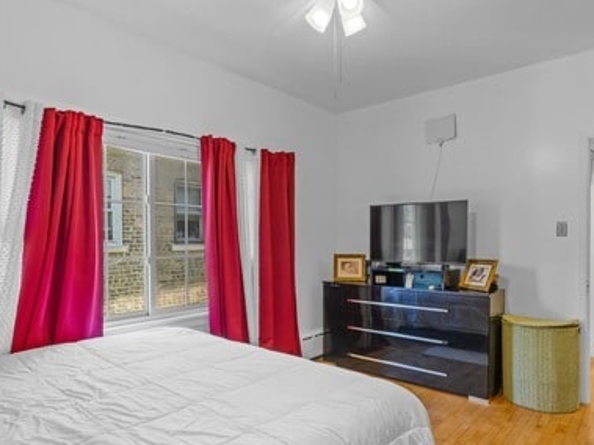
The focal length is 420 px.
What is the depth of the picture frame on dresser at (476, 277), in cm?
320.3
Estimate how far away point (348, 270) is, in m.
3.813
